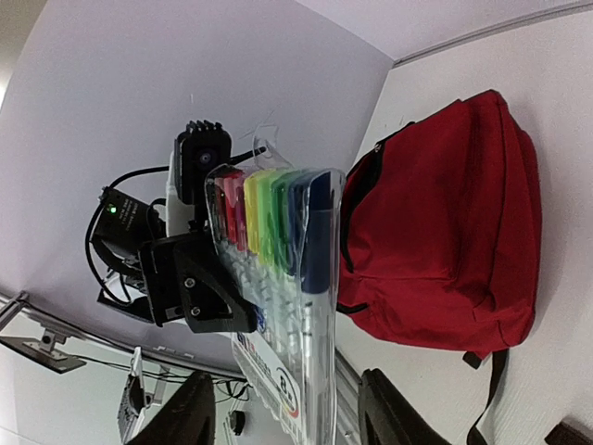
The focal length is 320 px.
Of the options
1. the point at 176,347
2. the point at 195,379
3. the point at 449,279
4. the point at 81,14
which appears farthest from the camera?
the point at 176,347

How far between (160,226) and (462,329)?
341 millimetres

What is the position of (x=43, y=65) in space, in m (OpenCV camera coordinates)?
(-0.632, -0.404, 0.577)

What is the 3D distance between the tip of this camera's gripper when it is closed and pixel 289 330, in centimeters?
3.5

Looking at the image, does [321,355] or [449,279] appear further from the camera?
[449,279]

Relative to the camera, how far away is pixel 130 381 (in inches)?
28.30

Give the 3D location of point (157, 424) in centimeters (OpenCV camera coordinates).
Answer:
(-3.1, 4.7, 6.0)

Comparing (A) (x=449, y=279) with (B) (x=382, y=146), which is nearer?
(A) (x=449, y=279)

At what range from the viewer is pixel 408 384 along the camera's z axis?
42.0 centimetres

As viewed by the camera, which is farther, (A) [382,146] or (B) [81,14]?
(B) [81,14]

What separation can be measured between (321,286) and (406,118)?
26.41 inches

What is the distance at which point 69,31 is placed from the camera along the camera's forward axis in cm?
58.1

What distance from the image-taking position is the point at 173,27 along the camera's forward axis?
663mm

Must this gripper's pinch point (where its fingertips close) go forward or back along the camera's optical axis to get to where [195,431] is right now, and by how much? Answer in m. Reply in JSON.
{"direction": "back", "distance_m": 0.020}

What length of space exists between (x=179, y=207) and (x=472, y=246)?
10.54 inches

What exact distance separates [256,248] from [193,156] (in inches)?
3.79

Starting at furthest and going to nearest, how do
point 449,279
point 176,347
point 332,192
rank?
point 176,347 > point 449,279 > point 332,192

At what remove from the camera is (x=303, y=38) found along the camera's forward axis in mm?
765

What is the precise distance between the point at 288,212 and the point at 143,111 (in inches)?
28.51

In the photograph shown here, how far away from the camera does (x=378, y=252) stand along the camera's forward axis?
0.351 meters

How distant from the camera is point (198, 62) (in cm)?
70.2

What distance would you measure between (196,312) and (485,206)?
285mm

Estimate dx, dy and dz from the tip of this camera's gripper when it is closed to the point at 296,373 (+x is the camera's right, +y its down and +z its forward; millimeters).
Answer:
(1, 14, 35)

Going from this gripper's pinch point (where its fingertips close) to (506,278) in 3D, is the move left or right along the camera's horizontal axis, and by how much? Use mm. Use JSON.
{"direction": "right", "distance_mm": 204}

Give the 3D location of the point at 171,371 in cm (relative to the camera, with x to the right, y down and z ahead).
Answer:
(-35.1, 44.0, 83.8)

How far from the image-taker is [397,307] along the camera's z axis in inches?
14.92

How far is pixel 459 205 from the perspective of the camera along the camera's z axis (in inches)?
11.85
